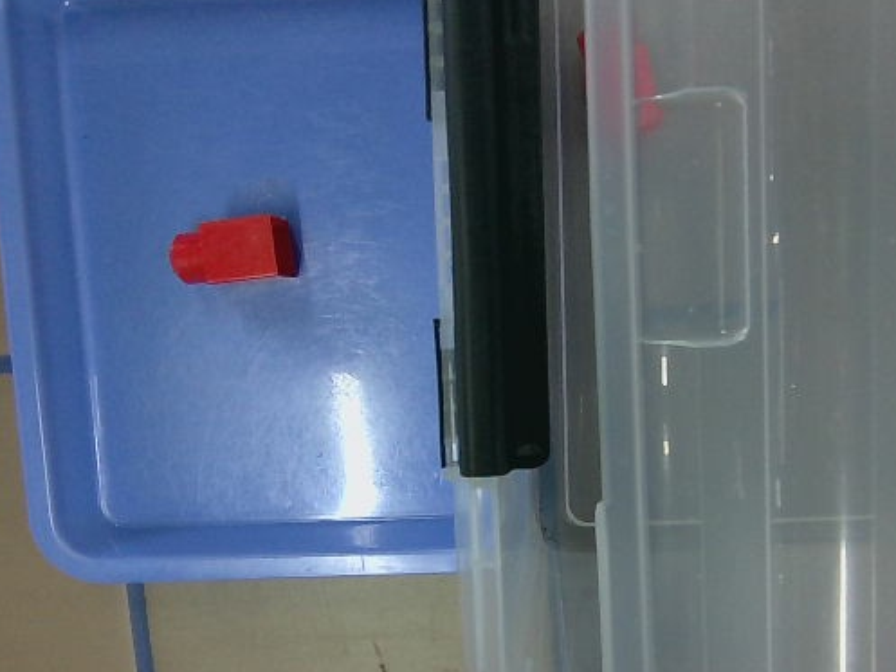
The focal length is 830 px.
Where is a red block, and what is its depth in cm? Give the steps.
Pixel: (237, 249)
Edge pixels: (169, 255), (293, 244)
Size in pixels = sqrt((293 - 169)**2 + (255 - 244)**2) = 124 px
Physical size ~ 6.2 cm
Distance = focal length * physical size / size in pixels = 830 * 6.2 / 124 = 41.5 cm
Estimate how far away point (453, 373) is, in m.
0.29
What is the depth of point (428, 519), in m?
0.47
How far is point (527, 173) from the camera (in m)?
0.28
